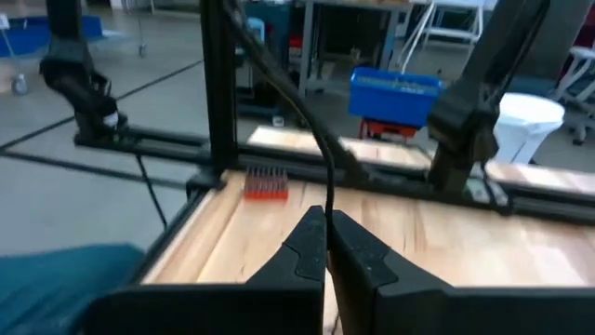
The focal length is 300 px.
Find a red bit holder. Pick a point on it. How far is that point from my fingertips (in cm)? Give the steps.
Where the fingertips would meet: at (328, 220), depth ≈ 10.9 cm
Red bit holder: at (265, 185), depth ≈ 45.0 cm
Forward = object depth - fingertip depth = 45.0 - 10.9 = 34.1 cm
Right of the fingertips ≈ -6.1 cm
Down from the fingertips ≈ 0.6 cm
Distance = √(forward² + right² + down²) = √(34.1² + (-6.1)² + 0.6²) = 34.6 cm
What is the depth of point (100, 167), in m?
1.744
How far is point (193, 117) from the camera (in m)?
2.439
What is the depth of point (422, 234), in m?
0.405
